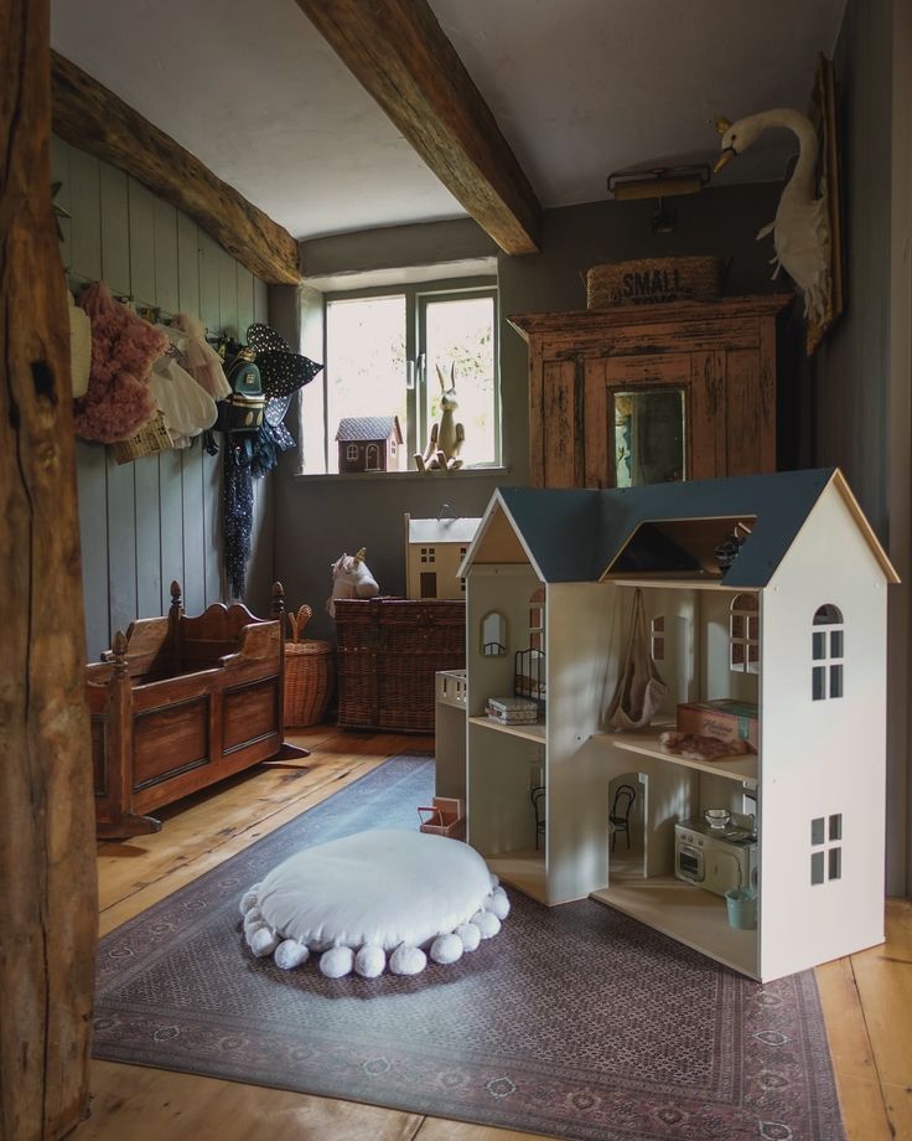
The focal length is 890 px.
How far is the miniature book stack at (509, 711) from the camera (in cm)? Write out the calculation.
Opposite edges: (485, 711), (539, 712)
Physical size ≈ 16.5 cm
Size in the image = √((539 - 485)² + (712 - 711)²) = 54 px
Depth = focal length × physical size / size in the image = 890 × 16.5 / 54 = 271.9 cm
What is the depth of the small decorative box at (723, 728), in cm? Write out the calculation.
Opposite edges: (676, 709), (758, 729)
Physical size ≈ 22.8 cm
Size in the image = √((758 - 676)² + (729 - 709)²) = 84 px
Depth = focal length × physical size / size in the image = 890 × 22.8 / 84 = 241.6 cm
